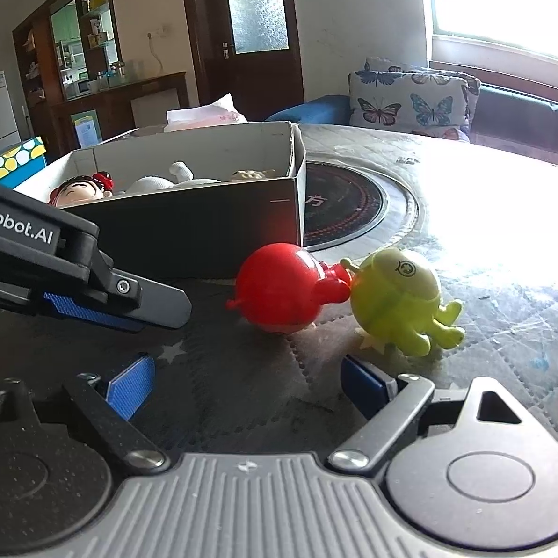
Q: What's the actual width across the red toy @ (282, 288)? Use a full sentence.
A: The physical width of the red toy @ (282, 288) comes out to 46 mm.
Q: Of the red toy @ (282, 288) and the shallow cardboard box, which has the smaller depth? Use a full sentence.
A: The nearer to the camera, of the red toy @ (282, 288) and the shallow cardboard box, is the red toy.
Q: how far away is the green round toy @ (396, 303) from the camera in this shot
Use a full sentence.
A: Along the camera's viewing axis, the green round toy @ (396, 303) is 151 mm out.
